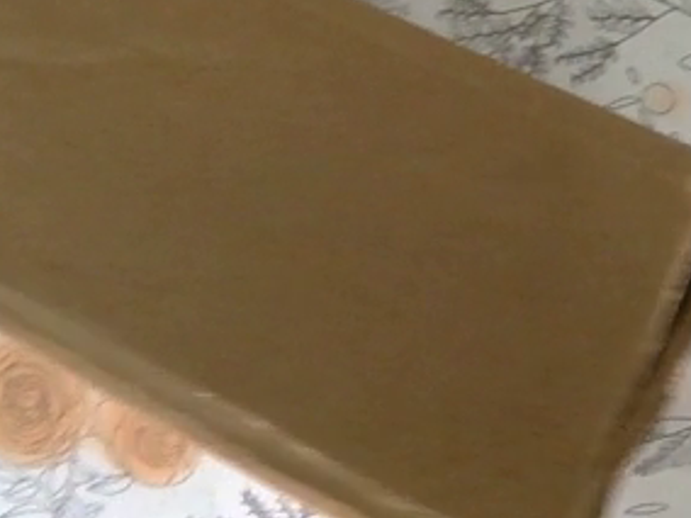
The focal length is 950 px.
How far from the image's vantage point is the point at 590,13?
26.2 centimetres

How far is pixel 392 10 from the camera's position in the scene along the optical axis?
273mm

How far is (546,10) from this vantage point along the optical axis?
264 mm

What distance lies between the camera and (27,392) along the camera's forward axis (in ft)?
0.952
